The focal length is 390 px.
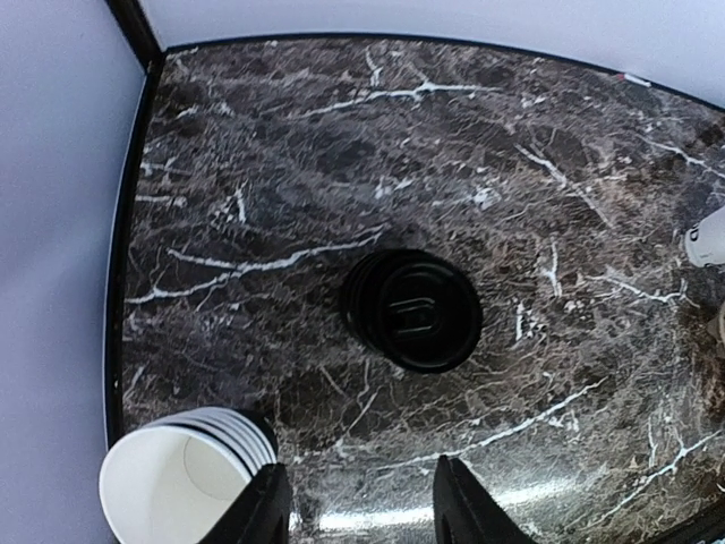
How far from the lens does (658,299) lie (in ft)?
1.317

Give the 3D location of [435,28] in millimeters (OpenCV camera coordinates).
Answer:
(118, -350, 472)

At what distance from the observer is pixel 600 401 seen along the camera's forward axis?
369 millimetres

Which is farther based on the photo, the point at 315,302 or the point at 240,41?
the point at 240,41

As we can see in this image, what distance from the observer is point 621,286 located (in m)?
0.403

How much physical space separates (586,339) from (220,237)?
42.0cm

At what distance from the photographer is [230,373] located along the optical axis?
359 millimetres

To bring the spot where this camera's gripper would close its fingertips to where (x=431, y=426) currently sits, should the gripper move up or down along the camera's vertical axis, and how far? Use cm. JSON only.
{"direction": "down", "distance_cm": 9.6}

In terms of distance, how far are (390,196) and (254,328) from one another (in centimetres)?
19.6

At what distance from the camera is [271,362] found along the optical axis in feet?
1.194

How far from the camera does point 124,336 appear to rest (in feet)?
1.180

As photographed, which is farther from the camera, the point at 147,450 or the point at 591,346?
the point at 591,346

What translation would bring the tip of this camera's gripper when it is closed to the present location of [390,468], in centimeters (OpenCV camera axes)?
(3.4, 13.6, 25.4)

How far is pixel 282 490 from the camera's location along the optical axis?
0.270ft

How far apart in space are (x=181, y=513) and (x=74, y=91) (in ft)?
1.398

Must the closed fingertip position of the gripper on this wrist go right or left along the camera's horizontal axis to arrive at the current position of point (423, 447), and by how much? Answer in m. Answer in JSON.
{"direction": "right", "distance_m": 0.066}

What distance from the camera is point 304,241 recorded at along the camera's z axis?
0.393 meters

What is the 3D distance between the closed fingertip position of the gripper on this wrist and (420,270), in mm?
216

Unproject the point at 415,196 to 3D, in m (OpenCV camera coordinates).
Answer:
(0.067, -0.083, 0.411)

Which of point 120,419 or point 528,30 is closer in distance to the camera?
point 120,419

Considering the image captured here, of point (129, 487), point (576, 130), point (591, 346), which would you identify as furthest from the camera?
point (576, 130)

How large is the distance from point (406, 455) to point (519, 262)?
236 mm

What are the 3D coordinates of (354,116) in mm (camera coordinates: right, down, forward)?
(1, -185, 431)

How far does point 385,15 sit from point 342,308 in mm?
404

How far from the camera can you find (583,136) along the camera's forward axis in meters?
0.450

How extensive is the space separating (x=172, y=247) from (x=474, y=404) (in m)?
0.353

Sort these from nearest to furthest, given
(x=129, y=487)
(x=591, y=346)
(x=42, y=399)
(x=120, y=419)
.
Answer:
(x=129, y=487) → (x=42, y=399) → (x=120, y=419) → (x=591, y=346)
